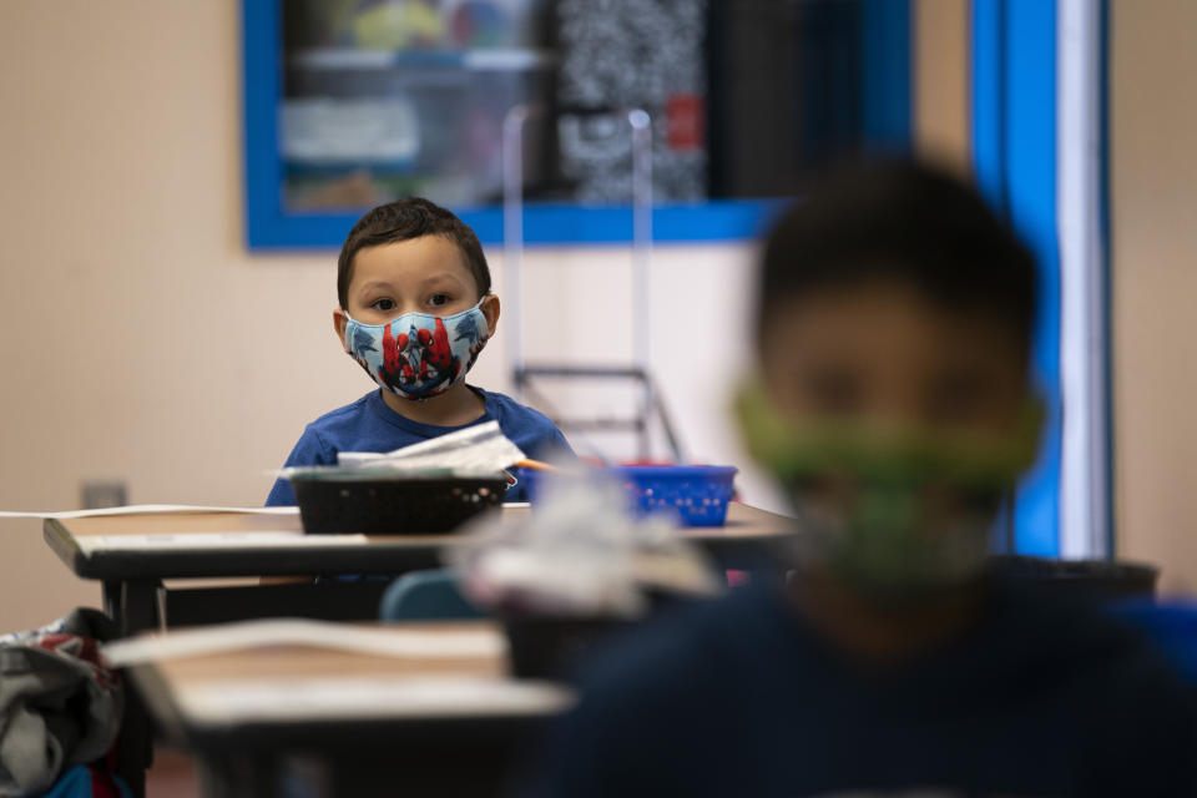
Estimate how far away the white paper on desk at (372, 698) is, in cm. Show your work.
Endpoints: (179, 701), (570, 696)
Actual size ≈ 23.9 cm
Size in pixels = sqrt((570 - 179)^2 + (701 - 696)^2) = 391 px
Focal length ≈ 4220 px
Depth = focal length * actual size / size in pixels = 4220 * 23.9 / 391 = 257.9 cm
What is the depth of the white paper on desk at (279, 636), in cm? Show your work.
Endpoints: (102, 647), (503, 636)
Actual size ≈ 29.4 cm
Size in pixels = sqrt((503 - 102)^2 + (647 - 636)^2) = 401 px
Depth = focal length * actual size / size in pixels = 4220 * 29.4 / 401 = 309.4 cm
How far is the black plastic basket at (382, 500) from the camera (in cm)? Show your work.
Endpoints: (295, 500), (504, 500)
Actual size ≈ 17.9 cm
Size in pixels = 504 - 295 = 209 px
Depth = focal length * actual size / size in pixels = 4220 * 17.9 / 209 = 361.4 cm
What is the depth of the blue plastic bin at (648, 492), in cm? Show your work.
Endpoints: (525, 495), (733, 495)
Actual size ≈ 18.3 cm
Size in pixels = 733 - 525 = 208 px
Depth = focal length * actual size / size in pixels = 4220 * 18.3 / 208 = 371.3 cm
